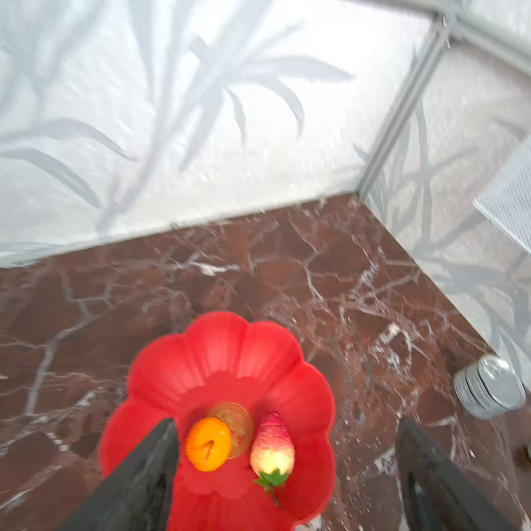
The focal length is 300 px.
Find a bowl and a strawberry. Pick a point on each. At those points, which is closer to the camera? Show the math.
Bowl: pixel (239, 362), depth ~ 41.8 cm
Strawberry: pixel (271, 454), depth ~ 32.5 cm
Compare the depths: 32.5 < 41.8
Answer: strawberry
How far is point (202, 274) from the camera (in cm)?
50.1
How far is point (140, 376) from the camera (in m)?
0.342
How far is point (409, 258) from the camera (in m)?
0.672
